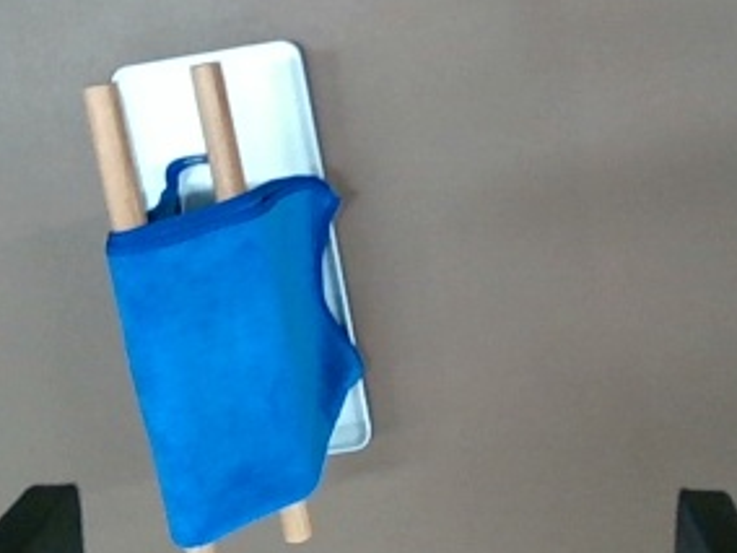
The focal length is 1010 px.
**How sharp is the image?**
Slightly soft and low resolution

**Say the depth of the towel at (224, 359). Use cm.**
I'd say 47.8 cm.

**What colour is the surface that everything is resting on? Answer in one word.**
Brown

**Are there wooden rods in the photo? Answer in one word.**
Yes

